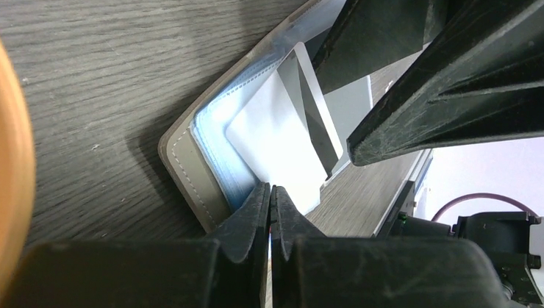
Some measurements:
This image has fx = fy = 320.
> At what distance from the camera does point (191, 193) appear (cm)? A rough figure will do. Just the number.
11
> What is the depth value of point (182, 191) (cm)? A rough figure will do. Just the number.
11
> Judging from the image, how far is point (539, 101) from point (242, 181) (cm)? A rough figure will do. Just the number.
12
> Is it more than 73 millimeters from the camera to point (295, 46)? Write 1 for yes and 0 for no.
1
